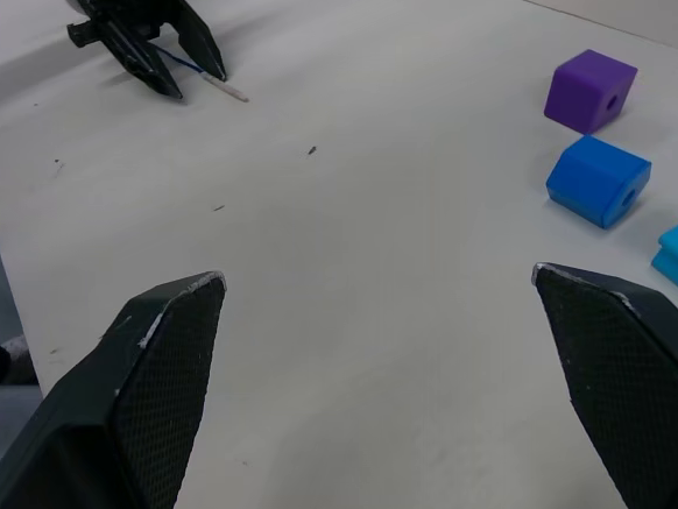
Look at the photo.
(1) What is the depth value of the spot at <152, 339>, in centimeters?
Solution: 6.6 cm.
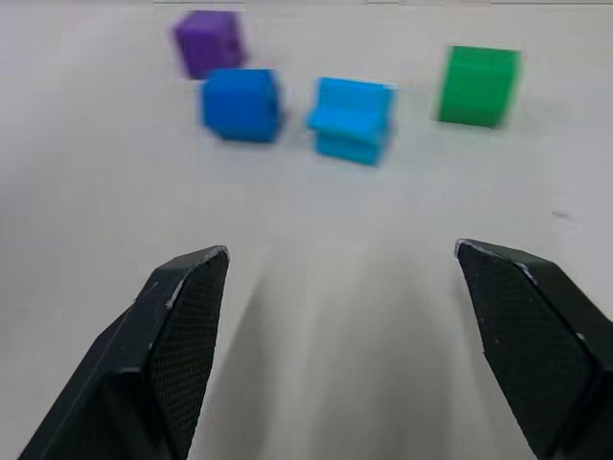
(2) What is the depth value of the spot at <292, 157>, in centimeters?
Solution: 17.5 cm.
